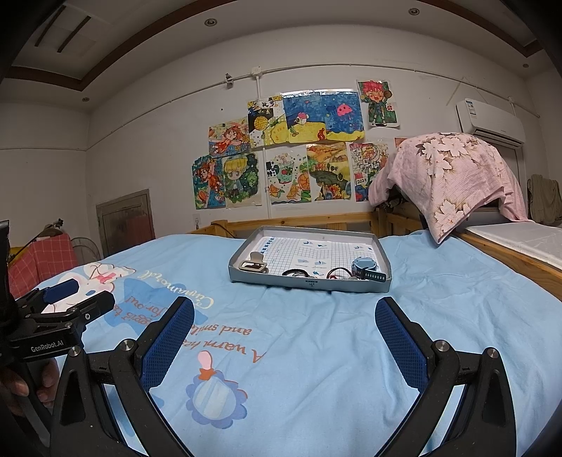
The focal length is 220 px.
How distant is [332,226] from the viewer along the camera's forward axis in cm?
130.8

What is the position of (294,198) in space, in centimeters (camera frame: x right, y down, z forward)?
(7.4, -24.7, 136.6)

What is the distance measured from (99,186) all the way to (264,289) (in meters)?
2.36

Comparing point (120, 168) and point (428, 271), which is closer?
point (428, 271)

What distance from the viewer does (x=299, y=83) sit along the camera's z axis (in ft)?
3.93

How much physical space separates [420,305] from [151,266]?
1.884ft

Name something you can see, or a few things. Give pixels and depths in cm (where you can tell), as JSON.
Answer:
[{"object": "pink floral blanket", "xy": [453, 169], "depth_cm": 47.6}, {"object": "black ring-like band", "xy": [293, 271]}, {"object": "thin red-black cord", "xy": [337, 272]}, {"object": "blue watch", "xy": [365, 269], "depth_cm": 39.7}, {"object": "wooden bed rail", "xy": [299, 222]}, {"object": "beige hair clip", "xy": [254, 264], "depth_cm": 49.7}]

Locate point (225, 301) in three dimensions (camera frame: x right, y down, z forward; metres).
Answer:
(-0.112, 0.125, 0.405)

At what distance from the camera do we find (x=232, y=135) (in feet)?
4.40

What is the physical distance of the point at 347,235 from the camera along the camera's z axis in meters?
0.63

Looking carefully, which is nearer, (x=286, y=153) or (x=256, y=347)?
(x=256, y=347)

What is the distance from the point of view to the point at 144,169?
150.7cm

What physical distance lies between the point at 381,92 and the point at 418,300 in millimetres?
1440

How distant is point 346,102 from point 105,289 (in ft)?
5.00

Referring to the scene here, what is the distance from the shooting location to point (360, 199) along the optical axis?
1.30m

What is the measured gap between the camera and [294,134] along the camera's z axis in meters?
1.28

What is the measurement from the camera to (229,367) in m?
0.22

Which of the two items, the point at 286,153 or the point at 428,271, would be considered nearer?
the point at 428,271
